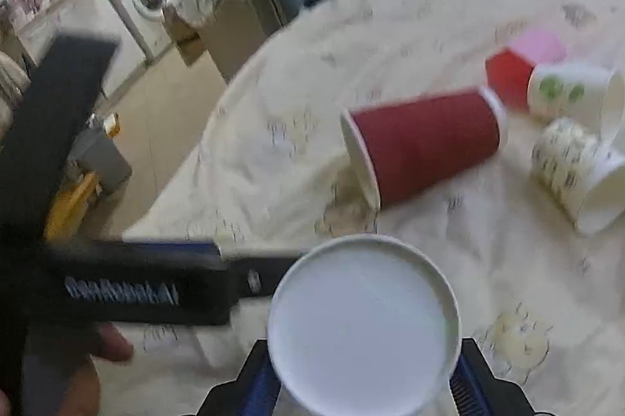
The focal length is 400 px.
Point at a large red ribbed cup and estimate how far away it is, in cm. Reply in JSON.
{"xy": [407, 146], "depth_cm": 29.2}
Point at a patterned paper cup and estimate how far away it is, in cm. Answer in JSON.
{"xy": [590, 178], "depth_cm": 23.8}
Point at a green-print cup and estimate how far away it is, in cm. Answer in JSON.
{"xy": [579, 91], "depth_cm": 28.6}
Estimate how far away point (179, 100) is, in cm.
175.0
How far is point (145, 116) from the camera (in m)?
1.782
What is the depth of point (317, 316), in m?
0.105
